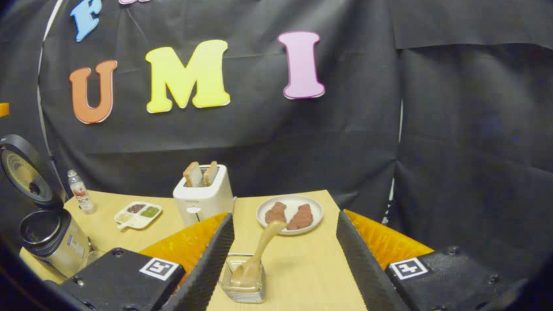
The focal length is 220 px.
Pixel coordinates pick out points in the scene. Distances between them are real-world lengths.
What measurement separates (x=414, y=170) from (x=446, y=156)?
0.20 m

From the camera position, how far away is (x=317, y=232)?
1.814ft

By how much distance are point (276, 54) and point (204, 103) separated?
1.232 ft

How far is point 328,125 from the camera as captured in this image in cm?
89.0

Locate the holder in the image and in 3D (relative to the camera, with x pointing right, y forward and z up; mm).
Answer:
[243, 287], at (-61, 311, -273)

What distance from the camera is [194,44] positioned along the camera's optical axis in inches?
28.73

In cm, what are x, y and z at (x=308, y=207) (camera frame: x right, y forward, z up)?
(10.1, 65.8, -19.1)

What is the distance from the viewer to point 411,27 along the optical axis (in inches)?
25.66

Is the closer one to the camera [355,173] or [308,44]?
[308,44]

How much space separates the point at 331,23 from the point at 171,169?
3.376ft

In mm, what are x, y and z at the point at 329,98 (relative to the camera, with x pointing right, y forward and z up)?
(226, 858, 272)

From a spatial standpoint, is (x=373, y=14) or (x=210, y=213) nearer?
(x=210, y=213)

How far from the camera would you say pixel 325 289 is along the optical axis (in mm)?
353

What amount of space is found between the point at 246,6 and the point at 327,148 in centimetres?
81.4

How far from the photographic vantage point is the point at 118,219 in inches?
22.19

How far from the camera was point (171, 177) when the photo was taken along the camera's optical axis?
0.86 m

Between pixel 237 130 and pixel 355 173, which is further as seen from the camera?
pixel 355 173

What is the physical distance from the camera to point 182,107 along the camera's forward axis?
2.611 ft
